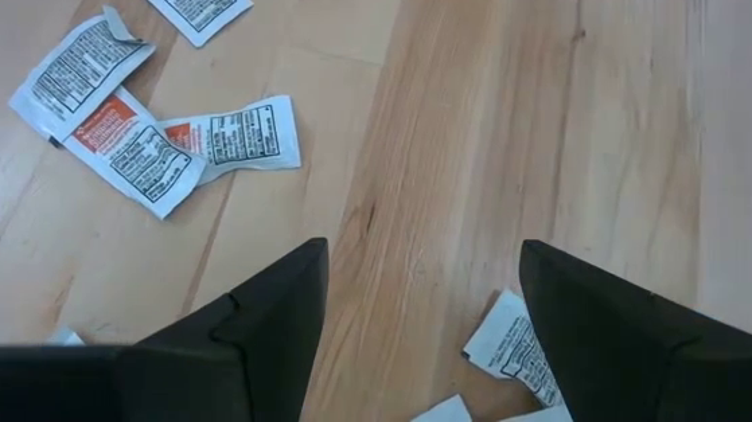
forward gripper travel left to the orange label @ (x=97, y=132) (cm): 7
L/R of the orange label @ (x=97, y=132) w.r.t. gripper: left
